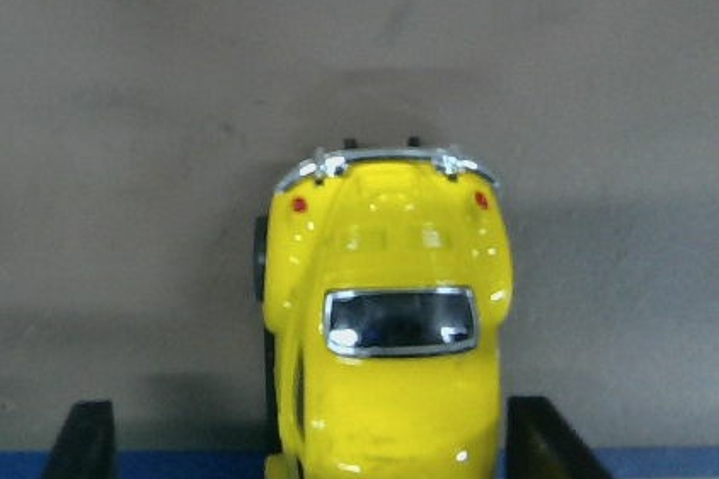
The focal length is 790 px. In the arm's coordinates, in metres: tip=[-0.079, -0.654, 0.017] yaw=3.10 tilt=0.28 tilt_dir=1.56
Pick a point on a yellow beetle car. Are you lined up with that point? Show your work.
Yellow beetle car: at (384, 275)
Going straight down, the gripper lands at: (308, 434)
Gap right in the picture ≈ 0.010 m
Gap up in the picture ≈ 0.046 m
Picture right, in the arm's axes = (cos(yaw), sin(yaw)) = (cos(3.10), sin(3.10)) = (-0.999, 0.042)
Picture up, in the arm's axes = (-sin(yaw), cos(yaw)) = (-0.042, -0.999)
Move = gap right * picture right + gap up * picture up = 0.010 * (-0.999, 0.042) + 0.046 * (-0.042, -0.999) = (-0.012, -0.046) m
Target = tip + move = (-0.079, -0.654) + (-0.012, -0.046) = (-0.091, -0.700) m
Distance to move = sqrt((-0.012)^2 + (-0.046)^2) = 0.048 m
Lined up (within 0.02 m)? 0.048 >= 0.02, so no
